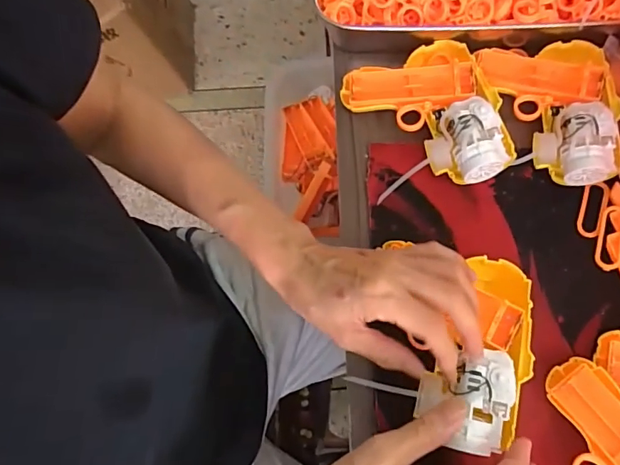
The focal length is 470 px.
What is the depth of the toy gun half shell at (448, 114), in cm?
40.7
